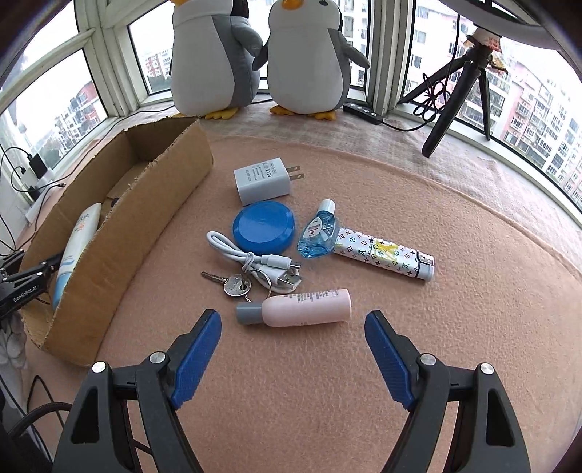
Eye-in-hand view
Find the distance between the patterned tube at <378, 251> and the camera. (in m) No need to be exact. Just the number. 0.16
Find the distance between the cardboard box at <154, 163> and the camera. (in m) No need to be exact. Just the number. 0.14
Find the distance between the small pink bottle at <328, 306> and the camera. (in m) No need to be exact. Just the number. 0.13
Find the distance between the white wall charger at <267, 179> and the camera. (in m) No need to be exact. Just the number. 0.19
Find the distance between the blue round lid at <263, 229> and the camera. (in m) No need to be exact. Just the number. 0.17
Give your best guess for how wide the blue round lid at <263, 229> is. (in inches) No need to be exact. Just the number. 2
